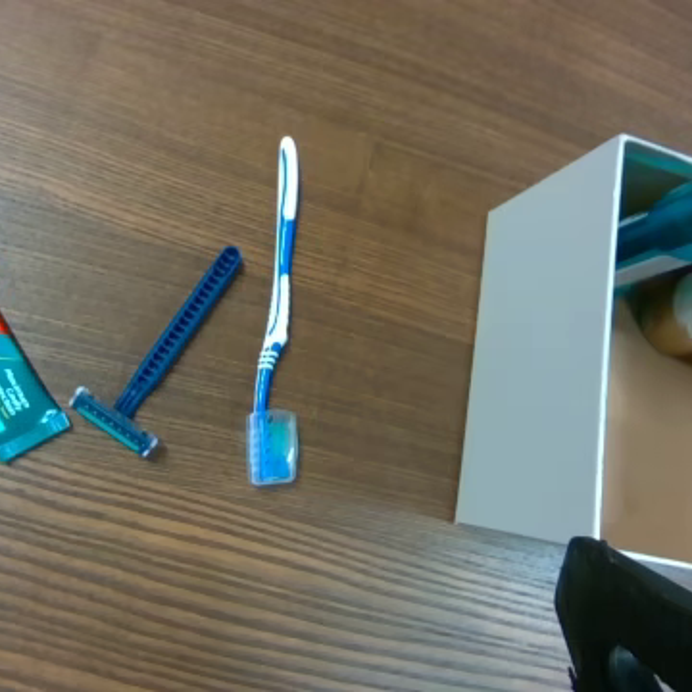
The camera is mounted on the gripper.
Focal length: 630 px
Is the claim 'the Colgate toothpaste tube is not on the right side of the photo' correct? yes
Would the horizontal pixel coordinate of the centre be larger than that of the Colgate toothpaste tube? yes
